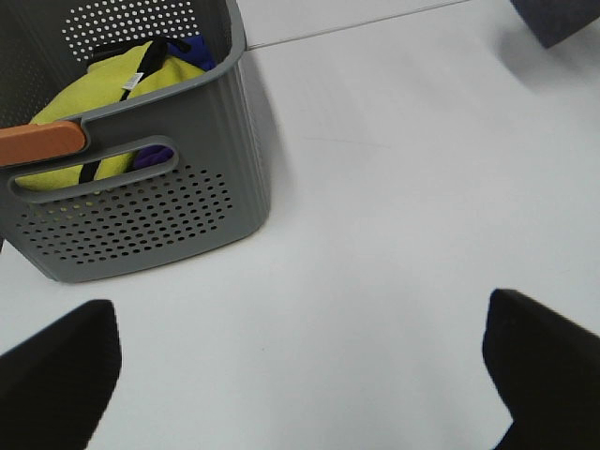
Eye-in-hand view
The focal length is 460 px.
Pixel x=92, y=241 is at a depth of 36.5 centimetres.
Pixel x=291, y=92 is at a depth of 55.3 centimetres.
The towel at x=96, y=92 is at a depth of 43.7 centimetres.
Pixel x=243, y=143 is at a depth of 33.6 centimetres.
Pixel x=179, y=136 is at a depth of 30.4 centimetres.
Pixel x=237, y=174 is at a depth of 35.2 centimetres.
